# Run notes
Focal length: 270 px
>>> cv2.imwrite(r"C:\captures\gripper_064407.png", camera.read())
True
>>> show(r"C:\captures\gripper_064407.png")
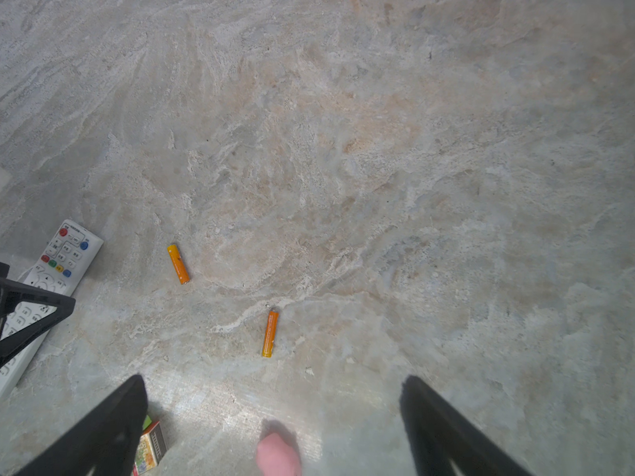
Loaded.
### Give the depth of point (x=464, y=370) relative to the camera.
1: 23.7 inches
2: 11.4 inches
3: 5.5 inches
2

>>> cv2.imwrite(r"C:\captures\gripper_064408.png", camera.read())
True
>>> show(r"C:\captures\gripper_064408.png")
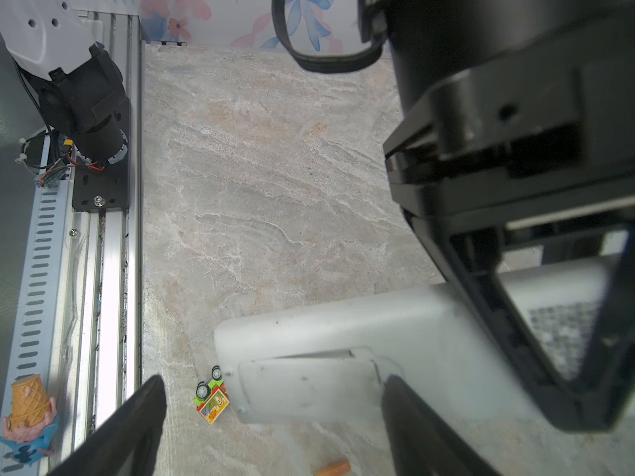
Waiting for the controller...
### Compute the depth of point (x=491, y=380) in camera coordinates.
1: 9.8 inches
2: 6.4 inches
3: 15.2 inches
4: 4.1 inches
4

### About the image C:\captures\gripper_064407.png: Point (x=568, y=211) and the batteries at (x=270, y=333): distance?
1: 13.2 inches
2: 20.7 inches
1

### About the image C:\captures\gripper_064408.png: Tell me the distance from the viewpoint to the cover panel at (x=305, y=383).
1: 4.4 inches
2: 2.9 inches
1

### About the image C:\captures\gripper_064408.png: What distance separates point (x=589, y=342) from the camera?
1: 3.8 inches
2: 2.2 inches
1

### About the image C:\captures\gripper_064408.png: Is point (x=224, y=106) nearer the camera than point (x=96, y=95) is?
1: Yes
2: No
2

